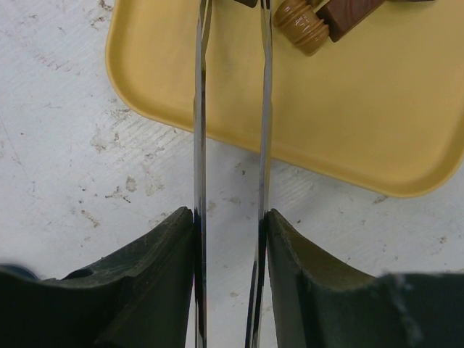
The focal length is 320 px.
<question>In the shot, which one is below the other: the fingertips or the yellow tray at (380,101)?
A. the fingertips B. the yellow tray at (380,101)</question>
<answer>A</answer>
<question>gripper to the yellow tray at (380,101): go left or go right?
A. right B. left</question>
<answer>A</answer>
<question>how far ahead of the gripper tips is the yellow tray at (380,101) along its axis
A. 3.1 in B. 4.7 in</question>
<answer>A</answer>
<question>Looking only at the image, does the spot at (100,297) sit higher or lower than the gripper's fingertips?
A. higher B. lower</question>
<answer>B</answer>
